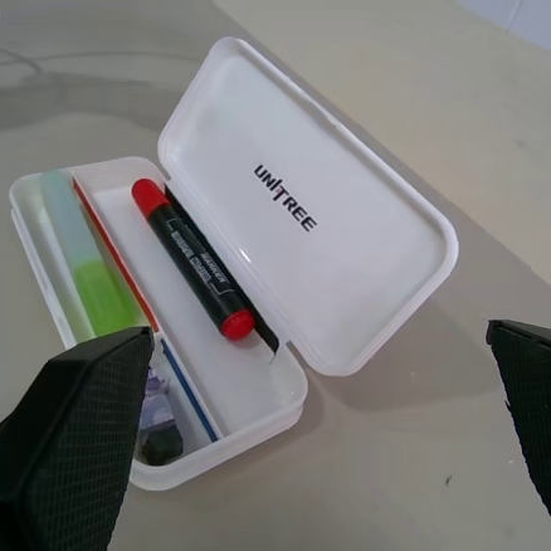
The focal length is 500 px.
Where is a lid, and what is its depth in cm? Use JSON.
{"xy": [335, 248], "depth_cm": 23.0}
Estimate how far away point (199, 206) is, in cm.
28.8
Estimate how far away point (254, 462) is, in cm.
21.1
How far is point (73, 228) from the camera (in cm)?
26.9
